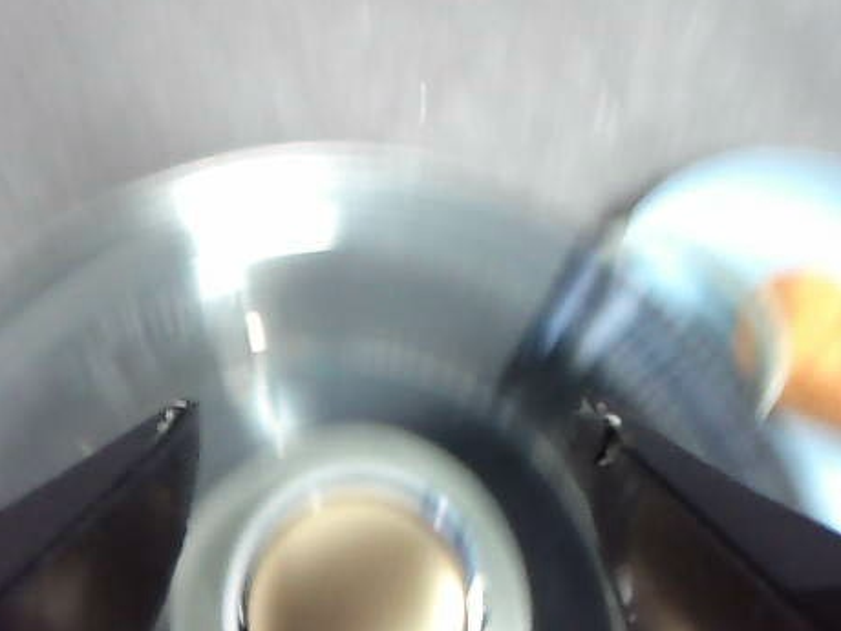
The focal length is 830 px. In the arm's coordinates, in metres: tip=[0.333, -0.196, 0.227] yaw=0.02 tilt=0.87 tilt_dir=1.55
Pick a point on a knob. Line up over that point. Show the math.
Knob: at (348, 604)
Spot straight below the gripper: (381, 472)
Offset right in the image ≈ -0.005 m
Offset up in the image ≈ -0.024 m
Image right, in the arm's axes = (cos(yaw), sin(yaw)) = (cos(0.02), sin(0.02)) = (1.000, 0.020)
Image up, in the arm's axes = (-sin(yaw), cos(yaw)) = (-0.020, 1.000)
Move = offset right × image right + offset up × image up = -0.005 × (1.000, 0.020) + (-0.024) × (-0.020, 1.000) = (-0.005, -0.024) m
New position = tip + move = (0.333, -0.196) + (-0.005, -0.024) = (0.328, -0.220) m
Distance to move = √((-0.005)² + (-0.024)²) = 0.025 m
Already lined up (within 0.02 m)? 0.025 ≥ 0.02, so no
